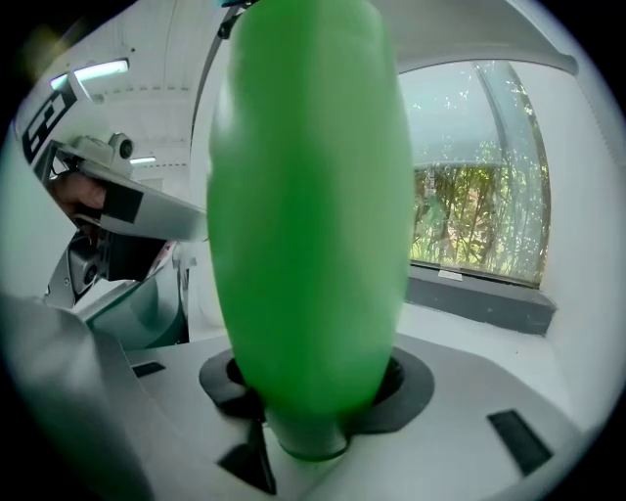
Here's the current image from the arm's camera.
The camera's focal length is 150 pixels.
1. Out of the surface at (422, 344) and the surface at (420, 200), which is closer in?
the surface at (422, 344)
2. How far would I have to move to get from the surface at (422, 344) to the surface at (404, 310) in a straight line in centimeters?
7.9 cm
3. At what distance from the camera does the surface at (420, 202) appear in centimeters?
29.9 cm
